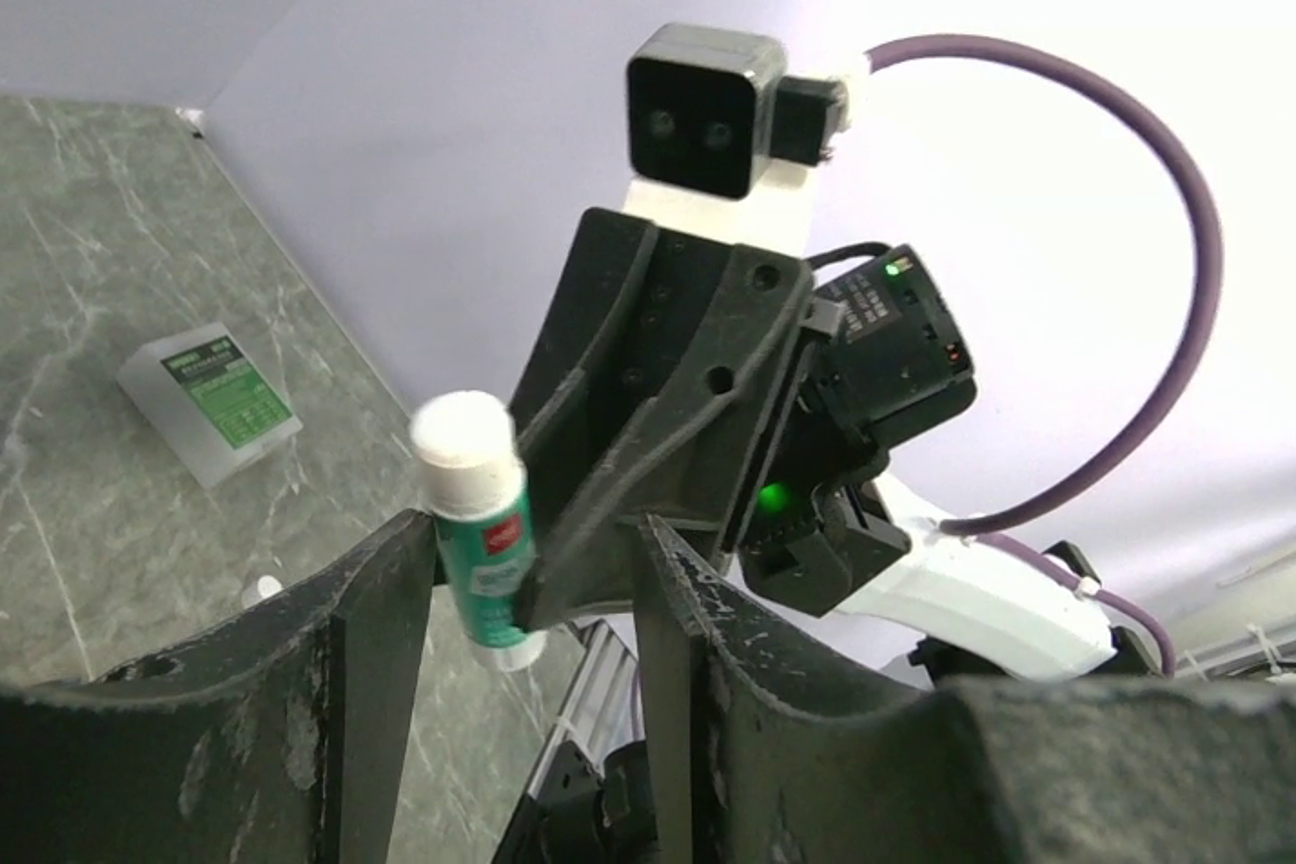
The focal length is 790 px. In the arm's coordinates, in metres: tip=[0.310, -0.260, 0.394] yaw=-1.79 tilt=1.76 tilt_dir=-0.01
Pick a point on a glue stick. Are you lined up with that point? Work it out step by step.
Glue stick: at (460, 427)
Going straight down, the gripper lands at: (514, 536)
Gap right in the image ≈ -0.024 m
Gap up in the image ≈ -0.001 m
Image right, in the arm's axes = (cos(yaw), sin(yaw)) = (cos(-1.79), sin(-1.79)) = (-0.217, -0.976)
Image up, in the arm's axes = (-sin(yaw), cos(yaw)) = (0.976, -0.217)
Move = gap right × image right + gap up × image up = -0.024 × (-0.217, -0.976) + (-0.001) × (0.976, -0.217) = (0.004, 0.024) m
New position = tip + move = (0.310, -0.260) + (0.004, 0.024) = (0.314, -0.236) m
Distance to move = √(0.004² + 0.024²) = 0.024 m
Lined up (within 0.02 m)? 0.024 ≥ 0.02, so no
